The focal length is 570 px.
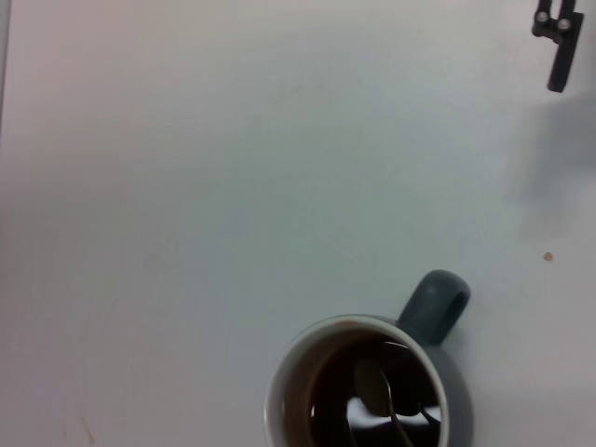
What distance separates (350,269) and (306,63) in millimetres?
152

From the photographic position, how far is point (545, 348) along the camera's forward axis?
0.30m

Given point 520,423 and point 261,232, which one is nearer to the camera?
point 520,423

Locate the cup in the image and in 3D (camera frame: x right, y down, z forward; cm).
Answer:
(278, 396), at (-0.6, 7.8, 25.9)

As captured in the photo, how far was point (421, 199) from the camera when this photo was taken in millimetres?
343

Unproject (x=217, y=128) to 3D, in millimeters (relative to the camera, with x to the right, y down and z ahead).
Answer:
(-53, -70, 405)

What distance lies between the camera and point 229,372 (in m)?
0.35

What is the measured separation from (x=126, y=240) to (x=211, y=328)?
0.10 metres

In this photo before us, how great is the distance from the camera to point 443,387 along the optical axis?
232 mm

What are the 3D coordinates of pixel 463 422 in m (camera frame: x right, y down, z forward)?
(0.086, 0.099, 0.287)

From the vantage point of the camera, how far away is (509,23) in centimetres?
35.7

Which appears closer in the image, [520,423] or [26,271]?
[520,423]

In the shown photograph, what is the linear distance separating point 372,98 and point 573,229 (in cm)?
14.6

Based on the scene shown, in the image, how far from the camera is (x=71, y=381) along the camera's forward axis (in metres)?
0.38

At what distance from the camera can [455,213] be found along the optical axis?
1.095 ft

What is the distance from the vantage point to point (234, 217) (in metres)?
0.38

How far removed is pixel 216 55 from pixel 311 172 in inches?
4.99
